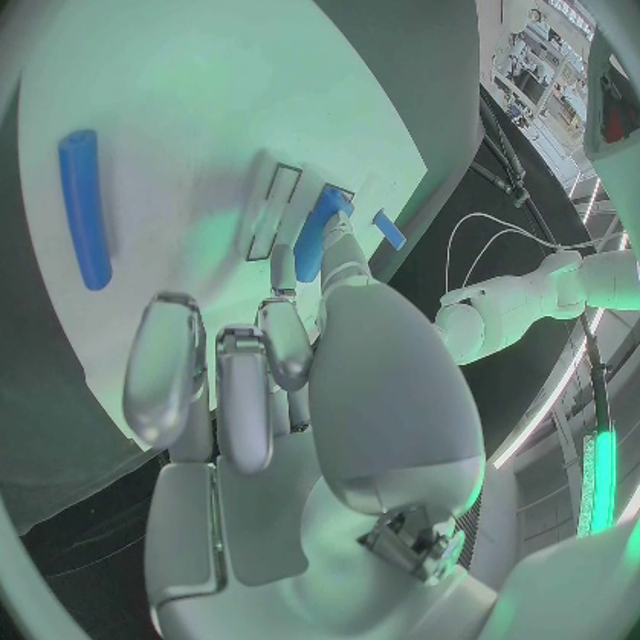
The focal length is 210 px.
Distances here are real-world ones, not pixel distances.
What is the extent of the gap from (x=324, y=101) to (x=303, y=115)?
0.62 inches

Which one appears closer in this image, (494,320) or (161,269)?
(161,269)

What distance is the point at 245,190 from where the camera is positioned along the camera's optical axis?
0.330 feet

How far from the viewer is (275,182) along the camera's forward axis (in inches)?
4.03

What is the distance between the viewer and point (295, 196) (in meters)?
0.117

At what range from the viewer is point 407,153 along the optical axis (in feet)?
0.619

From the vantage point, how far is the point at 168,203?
75 millimetres

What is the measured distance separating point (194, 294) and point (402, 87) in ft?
0.669

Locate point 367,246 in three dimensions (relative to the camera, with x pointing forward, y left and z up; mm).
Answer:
(290, -70, 86)

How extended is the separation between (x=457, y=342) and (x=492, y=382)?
0.835 m

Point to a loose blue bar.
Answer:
(84,206)

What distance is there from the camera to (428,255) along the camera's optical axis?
64.6 cm

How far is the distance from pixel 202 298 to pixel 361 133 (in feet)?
0.502

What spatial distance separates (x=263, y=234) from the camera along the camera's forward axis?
0.123 m

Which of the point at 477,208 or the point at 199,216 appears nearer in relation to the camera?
the point at 199,216

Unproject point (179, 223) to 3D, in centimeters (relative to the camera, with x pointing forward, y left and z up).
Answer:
(8.5, 7.1, 3.8)

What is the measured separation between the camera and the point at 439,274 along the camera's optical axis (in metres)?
0.645

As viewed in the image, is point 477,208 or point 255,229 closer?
point 255,229
